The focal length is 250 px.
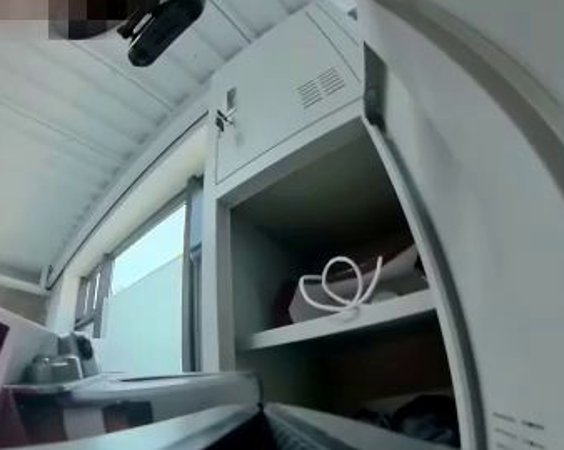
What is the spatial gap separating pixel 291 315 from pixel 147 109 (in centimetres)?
191.0

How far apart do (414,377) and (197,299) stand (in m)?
1.23

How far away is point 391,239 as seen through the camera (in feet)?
1.96

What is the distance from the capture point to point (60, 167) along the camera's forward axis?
1.81 m

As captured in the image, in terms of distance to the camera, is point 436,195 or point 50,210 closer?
point 436,195

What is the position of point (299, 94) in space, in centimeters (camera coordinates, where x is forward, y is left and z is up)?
(39.2, -2.9, 20.9)

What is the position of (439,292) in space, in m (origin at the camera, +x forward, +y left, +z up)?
(0.179, -0.127, -0.049)

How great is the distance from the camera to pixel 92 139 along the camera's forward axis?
1.73 metres

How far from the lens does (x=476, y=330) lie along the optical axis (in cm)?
14.6

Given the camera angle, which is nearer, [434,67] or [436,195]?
[434,67]

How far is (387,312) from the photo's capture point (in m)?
0.25

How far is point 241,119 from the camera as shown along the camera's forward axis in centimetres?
45.8

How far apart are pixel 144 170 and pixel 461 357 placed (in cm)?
222.4

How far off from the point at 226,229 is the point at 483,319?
33.5 cm

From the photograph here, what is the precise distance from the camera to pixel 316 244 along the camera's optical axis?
23.14 inches

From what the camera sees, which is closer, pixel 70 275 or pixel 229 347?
pixel 229 347

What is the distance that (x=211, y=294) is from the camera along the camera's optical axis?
32.0cm

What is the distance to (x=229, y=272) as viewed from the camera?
1.136 ft

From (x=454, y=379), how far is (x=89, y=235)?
123.46 inches

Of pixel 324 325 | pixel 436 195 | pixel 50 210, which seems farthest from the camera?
pixel 50 210

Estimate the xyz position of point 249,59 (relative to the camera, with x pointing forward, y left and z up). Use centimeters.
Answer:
(56.8, 7.2, 40.0)

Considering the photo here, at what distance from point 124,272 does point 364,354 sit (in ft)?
8.13

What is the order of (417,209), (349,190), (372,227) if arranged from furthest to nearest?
(372,227) → (349,190) → (417,209)
